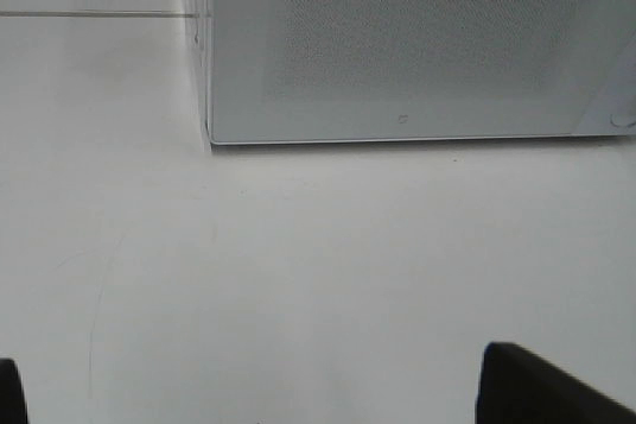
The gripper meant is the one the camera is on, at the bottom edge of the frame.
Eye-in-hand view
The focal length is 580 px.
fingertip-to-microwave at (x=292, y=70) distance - 39.3 cm.
